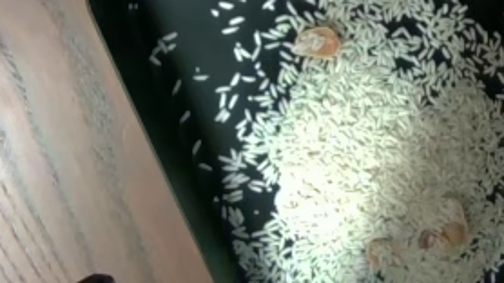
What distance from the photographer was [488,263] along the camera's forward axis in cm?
29.8

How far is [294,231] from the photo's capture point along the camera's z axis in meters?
0.278

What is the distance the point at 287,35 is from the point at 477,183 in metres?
0.123

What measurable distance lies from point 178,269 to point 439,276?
128 millimetres

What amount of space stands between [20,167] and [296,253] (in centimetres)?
12.2

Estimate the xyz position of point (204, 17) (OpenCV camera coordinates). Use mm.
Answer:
(-19, -52, 253)

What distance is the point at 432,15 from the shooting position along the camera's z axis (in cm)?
26.6

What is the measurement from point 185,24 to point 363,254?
136 mm

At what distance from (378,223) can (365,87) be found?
67 millimetres

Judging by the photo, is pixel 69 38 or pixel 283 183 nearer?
pixel 69 38

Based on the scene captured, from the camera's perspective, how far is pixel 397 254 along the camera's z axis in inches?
11.35

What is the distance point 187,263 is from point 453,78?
0.151 m

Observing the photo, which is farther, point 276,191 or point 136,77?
point 276,191

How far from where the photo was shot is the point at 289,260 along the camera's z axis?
281 mm

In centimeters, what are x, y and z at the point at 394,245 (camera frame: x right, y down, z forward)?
(7.0, 5.2, 28.7)

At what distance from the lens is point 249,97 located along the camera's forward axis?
0.861 feet

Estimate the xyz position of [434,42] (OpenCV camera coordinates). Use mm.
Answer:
(87, -47, 268)

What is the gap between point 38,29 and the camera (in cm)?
25.0

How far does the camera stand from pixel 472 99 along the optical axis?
10.91 inches

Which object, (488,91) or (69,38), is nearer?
(69,38)

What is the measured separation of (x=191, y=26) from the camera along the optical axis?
0.254 metres
